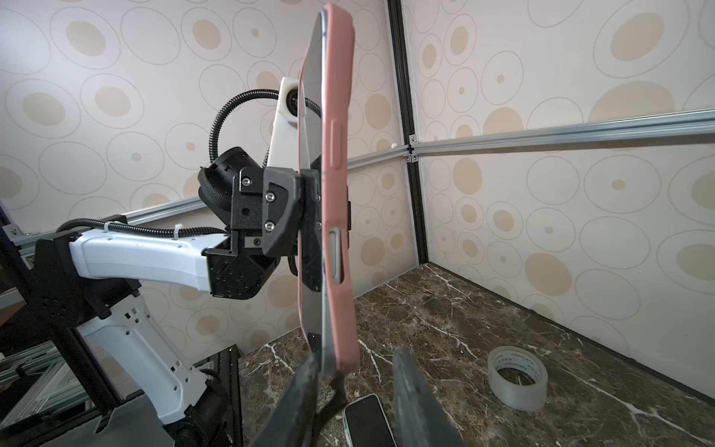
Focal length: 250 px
Q: Compute the depth of the pink phone case at <338, 194> in camera coordinates. Measure in cm.
A: 9.9 cm.
Q: How far is the spot at <205, 337> located from the pink phone case at <338, 194>? Measure in cm.
A: 82.2 cm.
Q: i need the depth for the spot at <205, 337>
Measure in cm.
A: 71.9 cm.
Q: Which of these is closer to the viewer: the spot at <162, 28> or the spot at <460, 128>?
A: The spot at <162, 28>.
Q: Which is more close to camera, the spot at <265, 327> or the spot at <84, 186>?
A: The spot at <84, 186>.
Q: Looking at this photo, what's the depth of the spot at <370, 169>? Measure in cm.
A: 86.9 cm.
Q: Does the gap between the lens and the spot at <649, 304> exceed 20 cm? True or false?
A: True.
